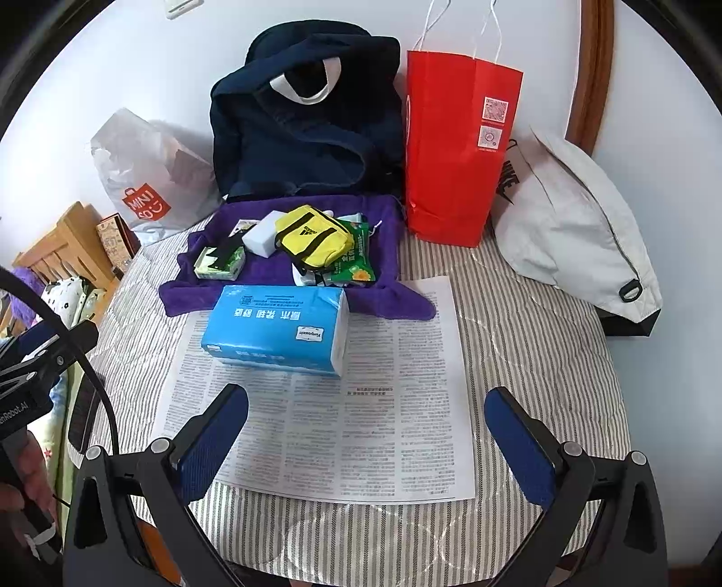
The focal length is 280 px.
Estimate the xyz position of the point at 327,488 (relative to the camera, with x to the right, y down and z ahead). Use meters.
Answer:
(-0.038, 0.174, 0.224)

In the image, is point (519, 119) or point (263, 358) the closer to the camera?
point (263, 358)

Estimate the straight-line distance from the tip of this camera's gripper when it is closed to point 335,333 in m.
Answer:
0.14

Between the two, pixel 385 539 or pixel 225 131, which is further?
pixel 225 131

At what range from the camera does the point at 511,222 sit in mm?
353

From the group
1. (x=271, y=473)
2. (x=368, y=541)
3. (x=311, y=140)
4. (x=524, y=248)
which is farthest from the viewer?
(x=311, y=140)

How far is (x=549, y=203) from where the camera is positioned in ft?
0.93

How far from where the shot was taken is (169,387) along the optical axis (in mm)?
292

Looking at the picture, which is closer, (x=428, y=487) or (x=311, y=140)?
(x=428, y=487)

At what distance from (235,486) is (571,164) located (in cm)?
56.8

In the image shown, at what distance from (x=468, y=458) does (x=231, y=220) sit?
0.53 metres

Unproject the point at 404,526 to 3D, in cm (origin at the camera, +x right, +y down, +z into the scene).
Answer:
(3.7, 21.0, 20.3)

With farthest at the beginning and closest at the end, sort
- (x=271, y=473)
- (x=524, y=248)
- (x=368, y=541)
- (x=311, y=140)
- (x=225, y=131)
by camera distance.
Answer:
1. (x=225, y=131)
2. (x=311, y=140)
3. (x=524, y=248)
4. (x=271, y=473)
5. (x=368, y=541)

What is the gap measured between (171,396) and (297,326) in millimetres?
212

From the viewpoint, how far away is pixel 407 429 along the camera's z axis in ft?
0.85

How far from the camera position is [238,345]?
26.4 cm

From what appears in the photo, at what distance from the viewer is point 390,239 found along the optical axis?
1.228 feet

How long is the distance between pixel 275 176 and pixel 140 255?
0.37m

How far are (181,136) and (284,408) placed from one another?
642 millimetres

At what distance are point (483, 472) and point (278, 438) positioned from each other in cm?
21.4

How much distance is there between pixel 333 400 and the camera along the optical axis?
0.28m

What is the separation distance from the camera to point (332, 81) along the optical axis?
294mm

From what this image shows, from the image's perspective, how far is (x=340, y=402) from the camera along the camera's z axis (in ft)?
0.92

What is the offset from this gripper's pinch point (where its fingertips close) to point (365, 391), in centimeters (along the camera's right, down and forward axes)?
(-0.3, 5.4, 15.9)

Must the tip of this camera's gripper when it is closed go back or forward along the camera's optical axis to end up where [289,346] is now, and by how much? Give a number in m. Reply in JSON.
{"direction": "forward", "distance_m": 0.130}

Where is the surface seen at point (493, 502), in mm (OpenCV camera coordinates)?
(127, 195, 205)

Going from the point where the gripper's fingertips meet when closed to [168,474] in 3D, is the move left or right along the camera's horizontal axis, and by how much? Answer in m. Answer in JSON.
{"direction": "left", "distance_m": 0.056}
